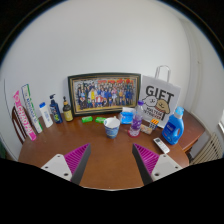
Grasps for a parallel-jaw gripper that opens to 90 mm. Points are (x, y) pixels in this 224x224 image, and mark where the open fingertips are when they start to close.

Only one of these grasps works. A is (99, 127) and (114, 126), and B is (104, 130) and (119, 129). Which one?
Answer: B

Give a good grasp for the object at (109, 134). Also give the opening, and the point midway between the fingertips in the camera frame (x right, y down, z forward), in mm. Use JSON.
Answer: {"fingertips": [[103, 129], [119, 130]], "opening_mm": 90, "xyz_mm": [-5, 103, 478]}

